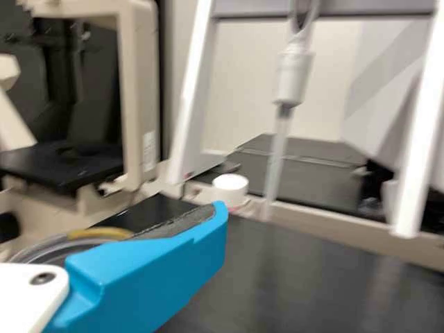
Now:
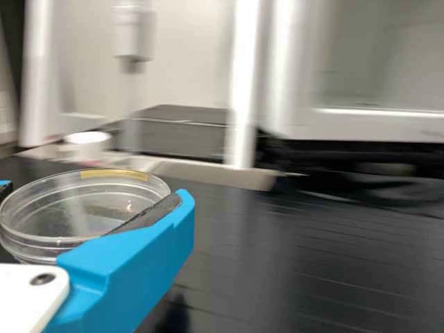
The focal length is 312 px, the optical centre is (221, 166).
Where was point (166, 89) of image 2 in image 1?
[266, 120]
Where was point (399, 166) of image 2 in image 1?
out of view
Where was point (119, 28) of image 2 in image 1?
[281, 73]
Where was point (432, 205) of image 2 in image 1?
out of view
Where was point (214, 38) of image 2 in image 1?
[322, 69]
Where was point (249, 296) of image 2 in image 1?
out of view
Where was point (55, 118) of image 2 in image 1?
[193, 157]
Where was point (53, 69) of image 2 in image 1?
[196, 110]
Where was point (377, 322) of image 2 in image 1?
out of view
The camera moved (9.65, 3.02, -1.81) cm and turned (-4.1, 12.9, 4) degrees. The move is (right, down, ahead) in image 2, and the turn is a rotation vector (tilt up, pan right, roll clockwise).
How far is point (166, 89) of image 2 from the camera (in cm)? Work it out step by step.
Same point in image 1: (266, 120)
Lens distortion: small
Without the rotation = (266, 120) rotated by (4.1, -12.9, -4) degrees = (191, 97)
Parallax in x = 191 - 166 = 25 px
Pixels from centre = 191 - 221 = -30 px
Depth = (focal length · move right - pixels from centre · move ahead) / parallax = (312 · 9.65 - (-30) · (-1.81)) / 25 = (3010.8 - 54.3) / 25 = 2956.5 / 25 = 118.3 cm
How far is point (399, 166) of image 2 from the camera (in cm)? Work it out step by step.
Same point in image 1: out of view, so can't triangulate
Depth ≈ 43.8 cm
